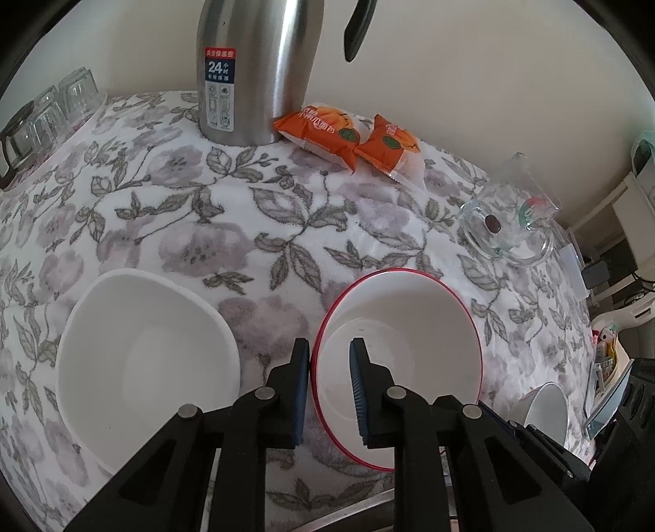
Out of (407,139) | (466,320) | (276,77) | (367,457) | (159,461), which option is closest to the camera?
(159,461)

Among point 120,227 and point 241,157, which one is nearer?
point 120,227

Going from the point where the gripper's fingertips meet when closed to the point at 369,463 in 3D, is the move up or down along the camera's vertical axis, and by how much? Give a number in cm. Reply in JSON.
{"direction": "down", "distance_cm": 6.0}

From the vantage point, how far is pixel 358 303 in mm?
168

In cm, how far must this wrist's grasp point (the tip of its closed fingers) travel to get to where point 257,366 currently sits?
6.0

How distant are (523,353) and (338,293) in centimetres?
23.8

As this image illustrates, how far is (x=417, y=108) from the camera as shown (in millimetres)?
305

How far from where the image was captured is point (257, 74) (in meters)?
0.165

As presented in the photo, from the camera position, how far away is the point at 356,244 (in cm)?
21.6

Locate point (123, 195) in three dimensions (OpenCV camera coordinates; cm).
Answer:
(-20.2, -8.6, 17.9)

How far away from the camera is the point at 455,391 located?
14.3cm

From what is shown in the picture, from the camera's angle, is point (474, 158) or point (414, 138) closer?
point (414, 138)

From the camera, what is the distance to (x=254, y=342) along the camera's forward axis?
0.165m

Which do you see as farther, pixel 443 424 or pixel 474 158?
pixel 474 158

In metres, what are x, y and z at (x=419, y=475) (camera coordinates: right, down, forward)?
(0.022, 0.047, 0.044)

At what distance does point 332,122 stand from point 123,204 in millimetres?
230

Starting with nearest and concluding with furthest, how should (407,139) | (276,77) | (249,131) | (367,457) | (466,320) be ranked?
(367,457)
(466,320)
(276,77)
(249,131)
(407,139)

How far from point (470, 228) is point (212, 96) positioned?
31.5 centimetres

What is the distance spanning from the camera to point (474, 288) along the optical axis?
0.233 meters

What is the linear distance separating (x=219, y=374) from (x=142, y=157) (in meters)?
0.262

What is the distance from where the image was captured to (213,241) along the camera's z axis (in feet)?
0.610

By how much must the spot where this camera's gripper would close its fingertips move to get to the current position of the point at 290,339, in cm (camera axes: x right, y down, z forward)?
(-2.5, 0.6, 4.2)

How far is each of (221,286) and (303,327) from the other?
0.224 feet

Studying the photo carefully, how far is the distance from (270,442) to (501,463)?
72 mm

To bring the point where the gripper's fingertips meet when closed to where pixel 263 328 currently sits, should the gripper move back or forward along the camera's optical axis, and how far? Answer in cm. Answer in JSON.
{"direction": "forward", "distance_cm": 4.1}

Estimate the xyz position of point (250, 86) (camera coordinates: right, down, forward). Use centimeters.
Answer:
(-7.0, -18.2, 17.4)

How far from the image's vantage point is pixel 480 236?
25.0cm
